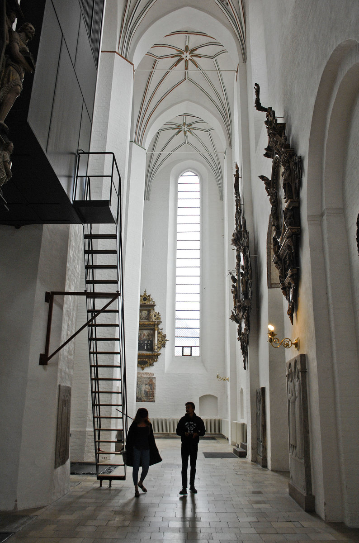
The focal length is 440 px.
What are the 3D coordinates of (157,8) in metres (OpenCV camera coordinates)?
(-0.74, -8.68, 14.55)

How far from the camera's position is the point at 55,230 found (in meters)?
6.64

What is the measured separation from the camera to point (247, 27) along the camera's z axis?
13133 millimetres

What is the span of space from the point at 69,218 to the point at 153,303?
1349cm

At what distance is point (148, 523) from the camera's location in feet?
15.7

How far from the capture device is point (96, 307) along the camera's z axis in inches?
433

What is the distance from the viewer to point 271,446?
891cm

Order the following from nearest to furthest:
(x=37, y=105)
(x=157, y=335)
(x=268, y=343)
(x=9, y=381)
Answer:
(x=37, y=105) → (x=9, y=381) → (x=268, y=343) → (x=157, y=335)

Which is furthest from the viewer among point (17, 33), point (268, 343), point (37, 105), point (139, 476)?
point (268, 343)

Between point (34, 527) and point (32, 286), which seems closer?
point (34, 527)

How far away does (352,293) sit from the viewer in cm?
532

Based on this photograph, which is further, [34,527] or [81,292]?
[81,292]

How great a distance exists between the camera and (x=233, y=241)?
12414 mm

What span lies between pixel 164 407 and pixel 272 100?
1321cm

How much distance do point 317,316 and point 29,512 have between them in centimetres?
428

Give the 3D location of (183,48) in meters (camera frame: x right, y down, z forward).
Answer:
(0.15, -8.44, 16.70)

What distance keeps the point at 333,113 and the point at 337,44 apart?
2.65 ft

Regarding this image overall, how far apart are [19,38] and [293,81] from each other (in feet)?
15.7

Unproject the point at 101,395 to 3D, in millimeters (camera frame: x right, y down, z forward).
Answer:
(-1918, 3034, 10773)

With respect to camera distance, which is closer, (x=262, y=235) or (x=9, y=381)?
(x=9, y=381)

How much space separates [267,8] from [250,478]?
949 centimetres

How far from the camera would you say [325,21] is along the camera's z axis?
207 inches

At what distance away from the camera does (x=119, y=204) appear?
7.55 m
